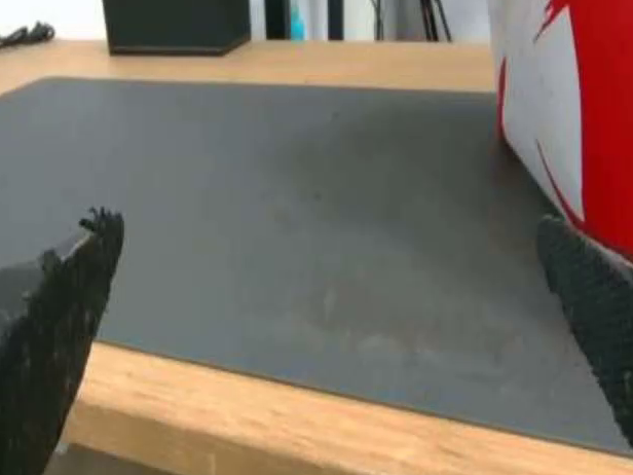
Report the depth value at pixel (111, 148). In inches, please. 18.0 in
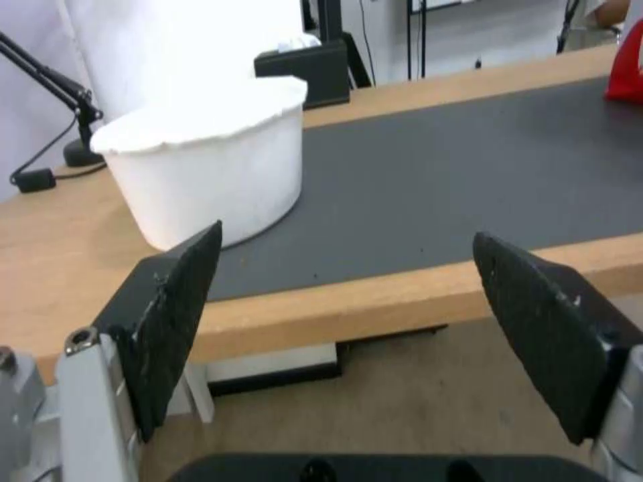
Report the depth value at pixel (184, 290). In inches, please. 3.9 in
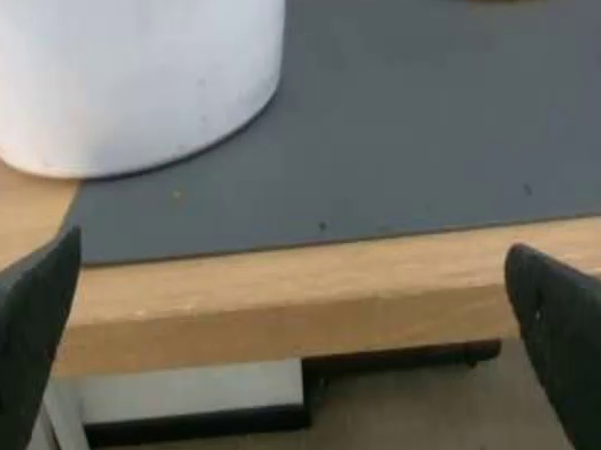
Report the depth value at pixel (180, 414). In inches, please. 45.9 in
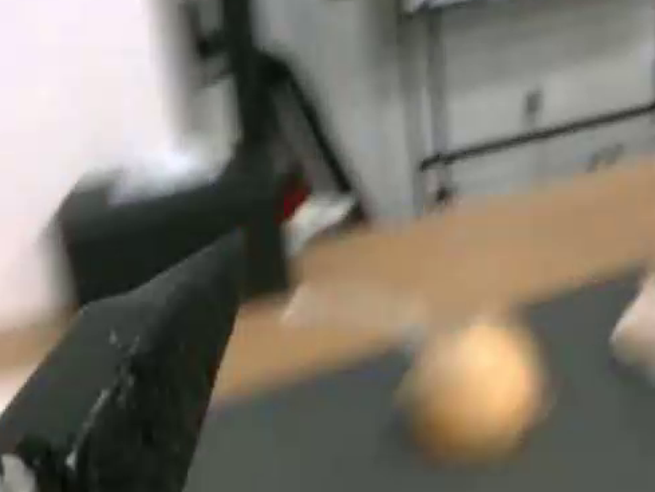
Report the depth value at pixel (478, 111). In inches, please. 126.8 in
